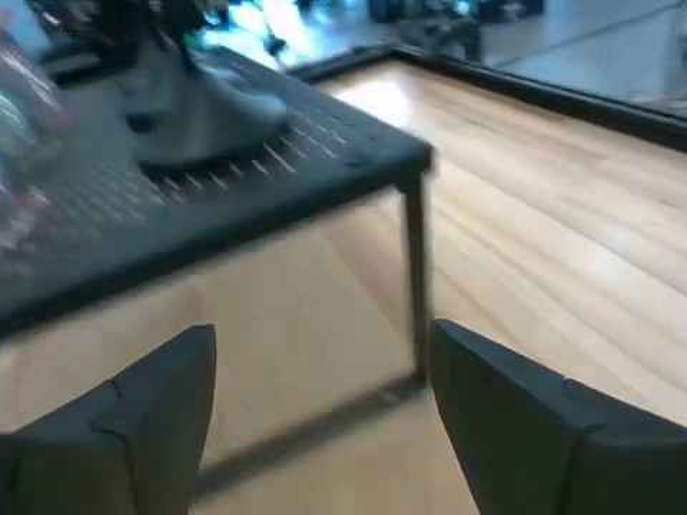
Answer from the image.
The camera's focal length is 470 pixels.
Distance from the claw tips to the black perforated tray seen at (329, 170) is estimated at 6.0 centimeters.
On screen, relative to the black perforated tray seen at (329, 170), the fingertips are lower.
